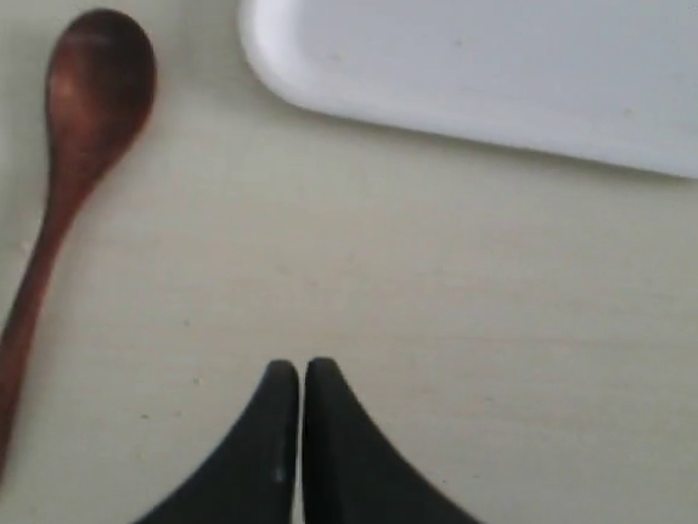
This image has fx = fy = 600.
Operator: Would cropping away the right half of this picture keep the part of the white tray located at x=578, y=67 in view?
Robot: No
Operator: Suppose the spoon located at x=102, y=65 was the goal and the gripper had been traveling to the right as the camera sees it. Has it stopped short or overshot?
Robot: Overshot
